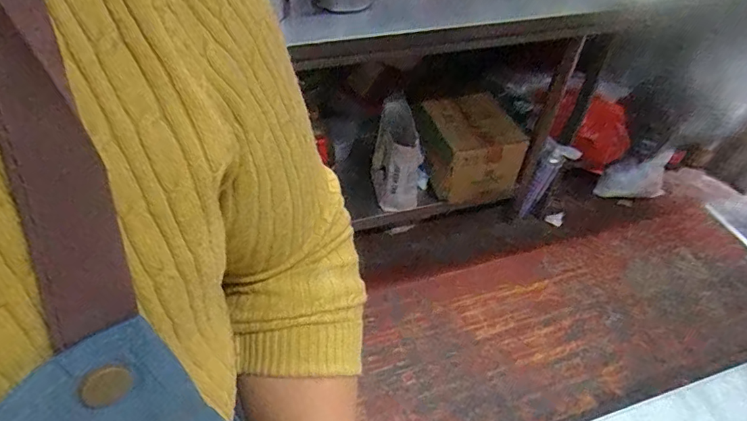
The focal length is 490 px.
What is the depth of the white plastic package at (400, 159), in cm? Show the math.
Edges: (402, 92), (386, 212)
Actual span ≈ 33.4 cm
Apparent span = √((402 − 386)² + (212 − 92)²) = 121 px
Distance = focal length × actual span ÷ apparent span = 490 × 33.4 ÷ 121 = 135.3 cm
